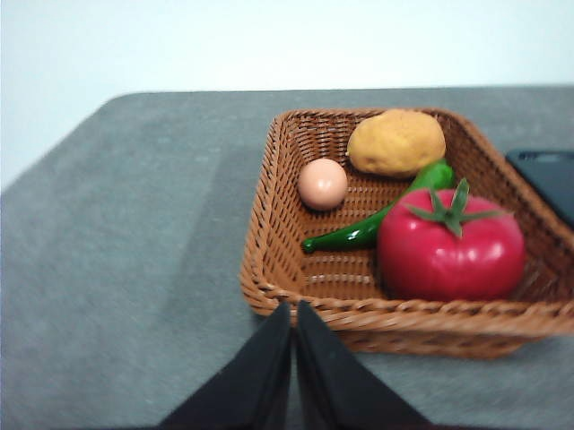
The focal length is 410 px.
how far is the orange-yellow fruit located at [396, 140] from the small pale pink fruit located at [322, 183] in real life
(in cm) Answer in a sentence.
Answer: Taking depth into account, the small pale pink fruit located at [322, 183] and the orange-yellow fruit located at [396, 140] are 9 cm apart.
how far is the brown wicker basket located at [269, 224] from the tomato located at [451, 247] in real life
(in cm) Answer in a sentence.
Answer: Taking depth into account, the tomato located at [451, 247] and the brown wicker basket located at [269, 224] are 11 cm apart.
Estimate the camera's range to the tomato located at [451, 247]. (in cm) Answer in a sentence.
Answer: The z-distance from the camera to the tomato located at [451, 247] is 22 cm.
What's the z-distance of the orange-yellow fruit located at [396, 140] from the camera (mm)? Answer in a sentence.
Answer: The orange-yellow fruit located at [396, 140] is at a depth of 370 mm.
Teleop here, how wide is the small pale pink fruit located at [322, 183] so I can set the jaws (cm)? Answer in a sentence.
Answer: The real width of the small pale pink fruit located at [322, 183] is roughly 4 cm.
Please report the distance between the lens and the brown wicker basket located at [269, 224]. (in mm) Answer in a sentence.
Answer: From the viewpoint of this photo, the brown wicker basket located at [269, 224] is 263 mm away.
